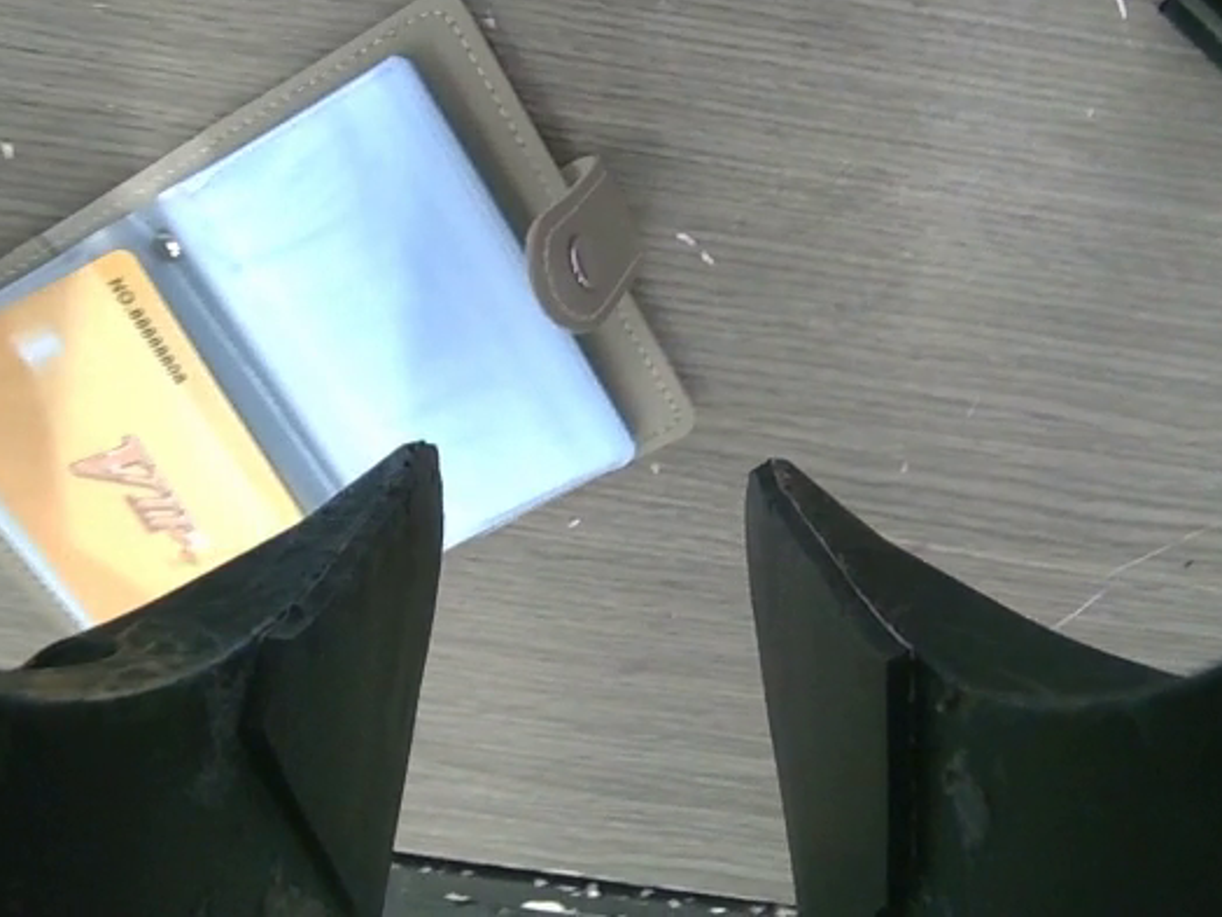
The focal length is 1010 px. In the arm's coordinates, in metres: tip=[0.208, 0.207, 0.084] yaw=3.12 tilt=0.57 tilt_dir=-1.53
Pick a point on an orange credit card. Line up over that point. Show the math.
Orange credit card: at (66, 390)
Spot straight below the gripper: (611, 334)
Error right in the picture ≈ -0.114 m
Error up in the picture ≈ -0.009 m
Picture right, in the arm's axes = (cos(yaw), sin(yaw)) = (cos(3.12), sin(3.12)) = (-1.000, 0.022)
Picture up, in the arm's axes = (-sin(yaw), cos(yaw)) = (-0.022, -1.000)
Move = error right × picture right + error up × picture up = -0.114 × (-1.000, 0.022) + (-0.009) × (-0.022, -1.000) = (0.114, 0.006) m
Target = tip + move = (0.208, 0.207) + (0.114, 0.006) = (0.322, 0.213) m
Distance to move = √(0.114² + 0.006²) = 0.114 m
Already lined up (within 0.02 m)? 0.114 ≥ 0.02, so no
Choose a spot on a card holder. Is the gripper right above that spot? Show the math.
Card holder: at (334, 292)
Spot straight below the gripper: (611, 334)
Error right in the picture ≈ -0.056 m
Error up in the picture ≈ 0.012 m
Picture right, in the arm's axes = (cos(yaw), sin(yaw)) = (cos(3.12), sin(3.12)) = (-1.000, 0.022)
Picture up, in the arm's axes = (-sin(yaw), cos(yaw)) = (-0.022, -1.000)
Move = error right × picture right + error up × picture up = -0.056 × (-1.000, 0.022) + 0.012 × (-0.022, -1.000) = (0.056, -0.013) m
Target = tip + move = (0.208, 0.207) + (0.056, -0.013) = (0.264, 0.194) m
Distance to move = √(0.056² + (-0.013)²) = 0.057 m
Lined up (within 0.02 m)? 0.057 ≥ 0.02, so no
